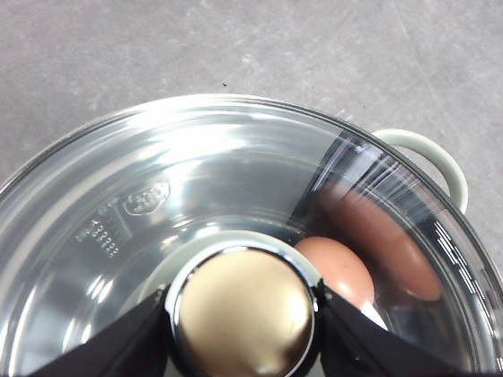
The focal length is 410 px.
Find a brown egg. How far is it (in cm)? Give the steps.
Pixel: (345, 273)
Edges: (309, 238), (372, 300)
Apparent span = √((372 − 309)² + (300 − 238)²) = 88 px
Real span ≈ 4.9 cm
Distance = focal length × real span ÷ apparent span = 410 × 4.9 ÷ 88 = 22.8 cm
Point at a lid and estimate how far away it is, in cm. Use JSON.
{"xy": [61, 253], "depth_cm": 19.5}
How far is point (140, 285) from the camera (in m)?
0.226
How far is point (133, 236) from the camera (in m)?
0.220
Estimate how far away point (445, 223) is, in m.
0.204
